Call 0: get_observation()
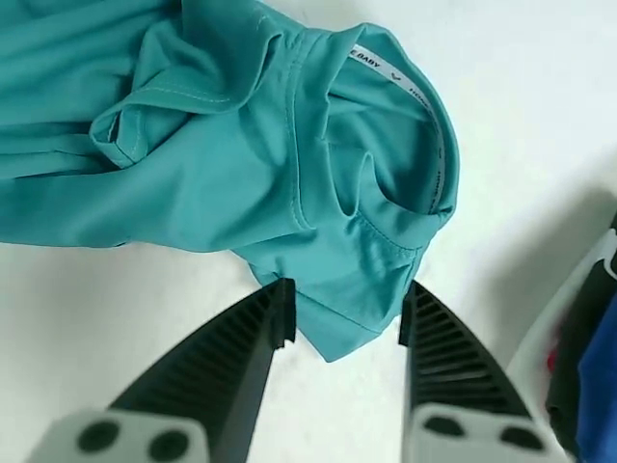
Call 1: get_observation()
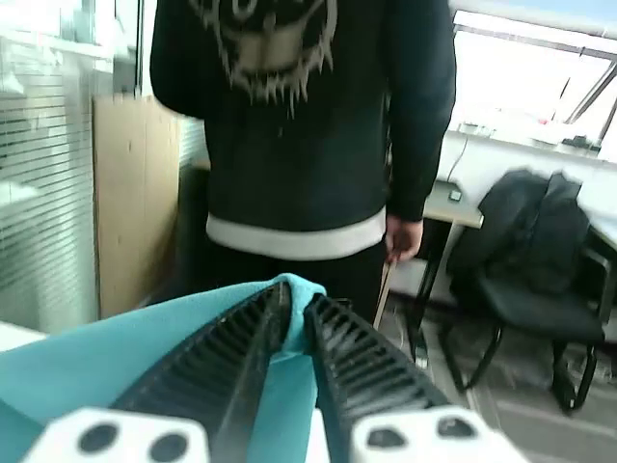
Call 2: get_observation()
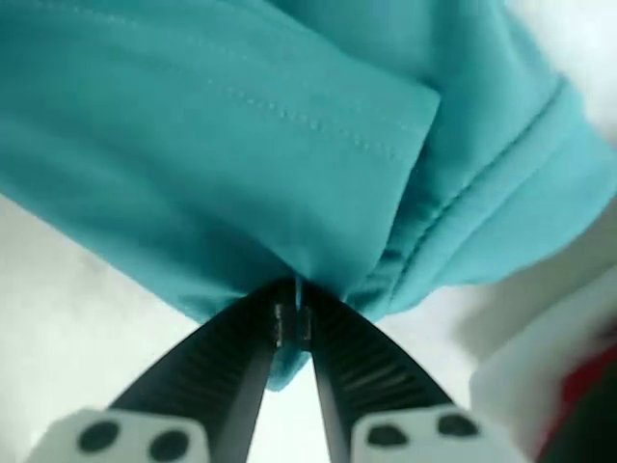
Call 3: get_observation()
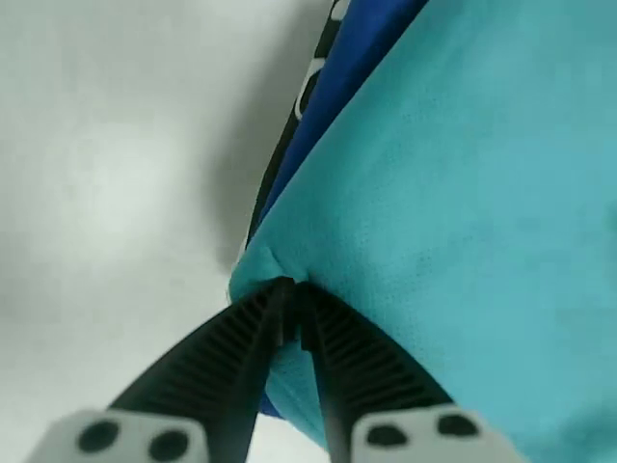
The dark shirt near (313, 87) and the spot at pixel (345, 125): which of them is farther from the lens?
the dark shirt near (313, 87)

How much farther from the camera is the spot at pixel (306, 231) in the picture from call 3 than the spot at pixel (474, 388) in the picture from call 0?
37 millimeters

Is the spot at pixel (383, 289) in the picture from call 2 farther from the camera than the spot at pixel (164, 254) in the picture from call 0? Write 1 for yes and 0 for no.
0

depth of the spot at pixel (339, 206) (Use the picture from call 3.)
119 millimeters

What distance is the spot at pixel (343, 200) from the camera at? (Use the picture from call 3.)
119 millimeters

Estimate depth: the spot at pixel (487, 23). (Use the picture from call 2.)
98 millimeters

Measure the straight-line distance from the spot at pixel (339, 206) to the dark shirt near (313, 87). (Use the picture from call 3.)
48 millimeters

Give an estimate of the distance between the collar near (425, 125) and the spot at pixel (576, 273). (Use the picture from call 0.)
120 millimeters

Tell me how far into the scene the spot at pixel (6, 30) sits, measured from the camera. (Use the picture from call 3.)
161 millimeters

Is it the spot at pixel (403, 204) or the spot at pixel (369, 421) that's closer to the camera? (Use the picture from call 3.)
the spot at pixel (369, 421)

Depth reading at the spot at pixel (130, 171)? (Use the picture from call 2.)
131 millimeters

